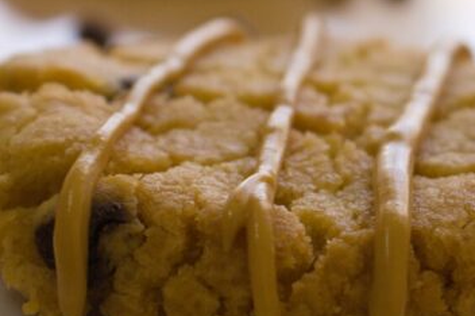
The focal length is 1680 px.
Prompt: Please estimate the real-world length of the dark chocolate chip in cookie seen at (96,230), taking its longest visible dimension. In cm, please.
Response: 1.1 centimetres

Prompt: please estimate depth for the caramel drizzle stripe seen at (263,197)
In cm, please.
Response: 19.5 centimetres

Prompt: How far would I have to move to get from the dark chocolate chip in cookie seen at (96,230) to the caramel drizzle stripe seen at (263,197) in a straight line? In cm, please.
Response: 2.0 centimetres

